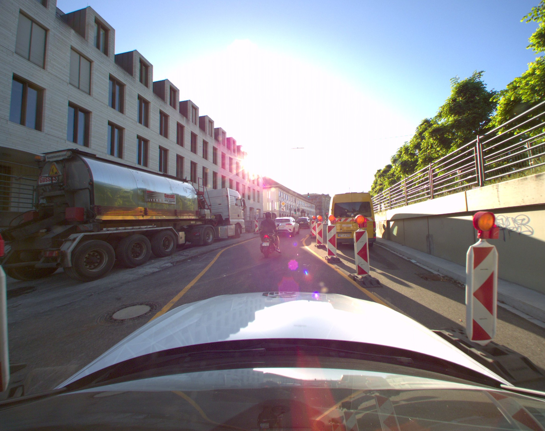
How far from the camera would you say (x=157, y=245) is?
7530 mm

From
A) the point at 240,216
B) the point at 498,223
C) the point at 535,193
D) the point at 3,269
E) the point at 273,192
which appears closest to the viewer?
the point at 3,269

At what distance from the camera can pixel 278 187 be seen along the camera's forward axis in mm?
60059

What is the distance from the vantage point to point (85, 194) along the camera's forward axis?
570 centimetres

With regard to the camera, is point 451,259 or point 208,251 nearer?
point 451,259

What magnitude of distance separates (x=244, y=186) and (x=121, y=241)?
33.9 meters

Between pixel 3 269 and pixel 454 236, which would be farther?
pixel 454 236

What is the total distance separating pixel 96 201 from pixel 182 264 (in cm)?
296

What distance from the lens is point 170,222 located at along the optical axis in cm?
895

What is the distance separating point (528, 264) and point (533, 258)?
0.52 ft

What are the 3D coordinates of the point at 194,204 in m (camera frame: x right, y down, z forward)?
(-4.07, -0.51, 10.15)

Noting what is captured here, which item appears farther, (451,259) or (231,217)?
(231,217)

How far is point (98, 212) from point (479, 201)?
31.2 feet

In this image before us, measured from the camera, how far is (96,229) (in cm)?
544

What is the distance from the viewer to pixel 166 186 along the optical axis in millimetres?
8391

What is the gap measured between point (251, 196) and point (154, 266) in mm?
35990

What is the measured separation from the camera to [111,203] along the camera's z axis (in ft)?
19.8

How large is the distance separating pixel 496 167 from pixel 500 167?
57mm

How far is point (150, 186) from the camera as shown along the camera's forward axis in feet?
24.9

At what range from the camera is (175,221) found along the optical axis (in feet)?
30.3

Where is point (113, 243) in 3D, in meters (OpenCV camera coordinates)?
(-5.05, 0.88, 6.31)

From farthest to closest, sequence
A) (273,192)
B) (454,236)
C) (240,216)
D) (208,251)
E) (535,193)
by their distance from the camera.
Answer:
(273,192) > (240,216) > (208,251) > (454,236) > (535,193)

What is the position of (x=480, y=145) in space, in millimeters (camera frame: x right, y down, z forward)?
(4645, -1549, 4632)
